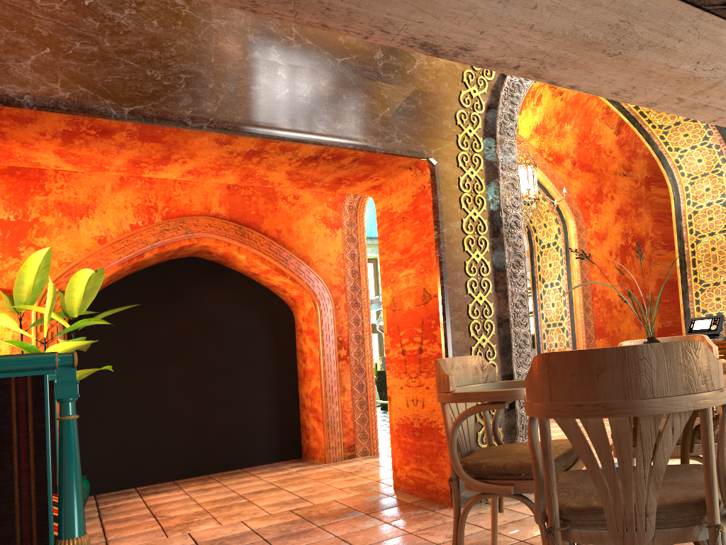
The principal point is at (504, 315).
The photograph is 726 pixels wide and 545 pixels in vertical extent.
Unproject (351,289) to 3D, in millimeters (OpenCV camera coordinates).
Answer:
(-1985, -326, 7597)

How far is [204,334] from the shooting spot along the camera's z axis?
7318mm

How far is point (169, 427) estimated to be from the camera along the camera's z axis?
7.02 m

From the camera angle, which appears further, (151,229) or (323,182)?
(151,229)

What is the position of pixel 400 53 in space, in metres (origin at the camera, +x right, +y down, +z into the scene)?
(-0.87, -2.02, 4.66)

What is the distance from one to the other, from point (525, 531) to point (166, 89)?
3571mm

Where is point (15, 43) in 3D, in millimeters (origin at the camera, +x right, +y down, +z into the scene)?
(-2689, -1468, 3260)

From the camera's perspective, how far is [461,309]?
15.7ft

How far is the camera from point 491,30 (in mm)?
2409

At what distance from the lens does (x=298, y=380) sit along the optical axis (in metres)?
7.93

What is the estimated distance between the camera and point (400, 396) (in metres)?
5.32

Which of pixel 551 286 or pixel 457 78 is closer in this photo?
pixel 457 78

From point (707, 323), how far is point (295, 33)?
225 inches

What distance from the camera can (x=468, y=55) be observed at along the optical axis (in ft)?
8.53

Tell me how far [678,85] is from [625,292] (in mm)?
7590

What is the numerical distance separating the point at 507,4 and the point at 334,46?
8.34 feet

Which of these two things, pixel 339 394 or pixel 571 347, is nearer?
pixel 339 394

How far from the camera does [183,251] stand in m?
6.86

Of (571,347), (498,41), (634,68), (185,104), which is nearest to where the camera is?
(498,41)

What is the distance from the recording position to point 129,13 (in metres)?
3.59

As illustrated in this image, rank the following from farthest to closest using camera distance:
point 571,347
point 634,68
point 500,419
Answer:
point 571,347
point 500,419
point 634,68

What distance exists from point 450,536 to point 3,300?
4765 mm

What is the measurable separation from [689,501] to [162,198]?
652 centimetres
